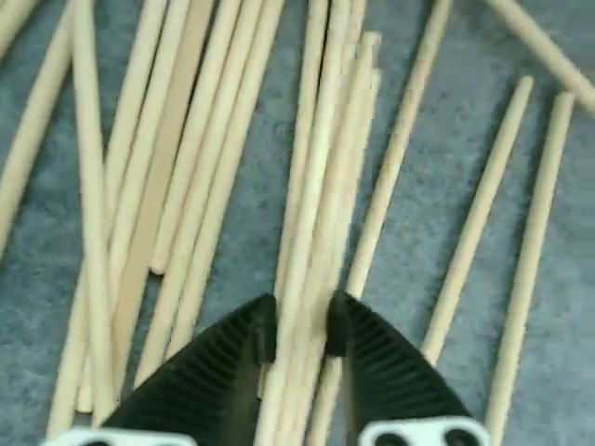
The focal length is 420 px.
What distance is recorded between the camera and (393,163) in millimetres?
146

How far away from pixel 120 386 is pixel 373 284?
0.089 meters

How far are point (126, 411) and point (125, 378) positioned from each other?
6.0 cm

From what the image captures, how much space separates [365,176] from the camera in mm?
149

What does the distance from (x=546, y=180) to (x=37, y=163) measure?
0.172m

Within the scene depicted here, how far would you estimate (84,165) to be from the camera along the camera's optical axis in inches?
4.91

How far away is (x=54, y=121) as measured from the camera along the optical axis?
0.430 feet

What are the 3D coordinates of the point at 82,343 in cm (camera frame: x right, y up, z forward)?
(-7.0, -3.7, 13.0)

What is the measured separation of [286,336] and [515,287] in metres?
0.086

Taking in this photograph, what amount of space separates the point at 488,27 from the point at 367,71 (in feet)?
0.161

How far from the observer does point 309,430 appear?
0.476ft

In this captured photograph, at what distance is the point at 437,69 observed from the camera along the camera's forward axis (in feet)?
0.492

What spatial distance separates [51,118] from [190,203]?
0.050 meters

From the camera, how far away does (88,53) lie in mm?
123

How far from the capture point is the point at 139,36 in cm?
13.0

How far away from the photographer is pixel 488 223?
0.155 m

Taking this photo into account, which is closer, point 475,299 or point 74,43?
point 74,43

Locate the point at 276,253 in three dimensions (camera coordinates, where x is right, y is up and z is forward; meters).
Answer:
(-0.011, -0.010, 0.144)

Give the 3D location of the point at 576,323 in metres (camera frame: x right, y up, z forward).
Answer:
(0.102, -0.038, 0.159)
